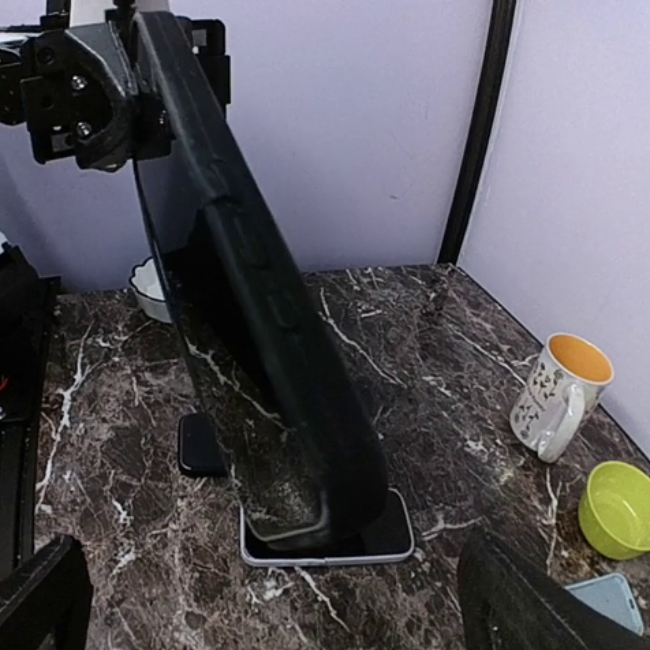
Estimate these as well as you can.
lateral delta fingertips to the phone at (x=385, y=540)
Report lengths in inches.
3.8 in right to line up with the phone at (x=385, y=540).
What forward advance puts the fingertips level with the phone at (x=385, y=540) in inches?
7.7 in more.
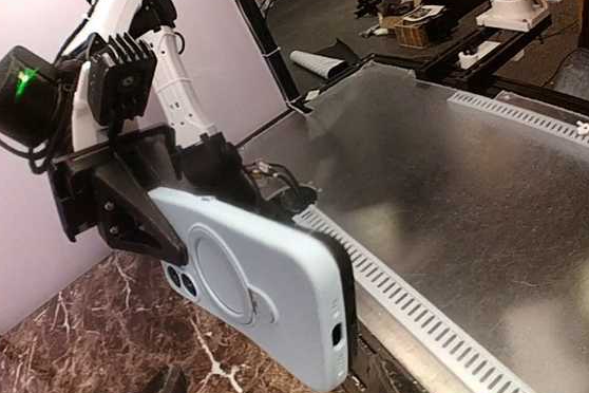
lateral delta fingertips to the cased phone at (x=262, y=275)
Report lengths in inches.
0.2 in left to line up with the cased phone at (x=262, y=275).
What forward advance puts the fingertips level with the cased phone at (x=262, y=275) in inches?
2.2 in more.
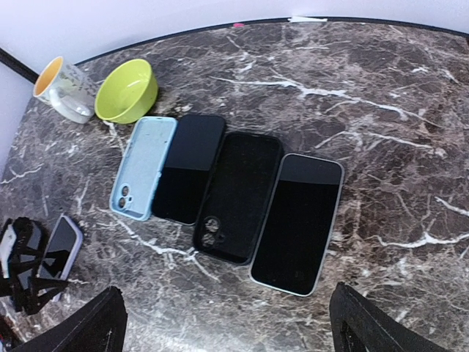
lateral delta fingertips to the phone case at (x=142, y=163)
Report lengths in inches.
4.9 in left to line up with the phone case at (x=142, y=163).
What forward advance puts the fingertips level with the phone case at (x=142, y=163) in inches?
10.2 in more.
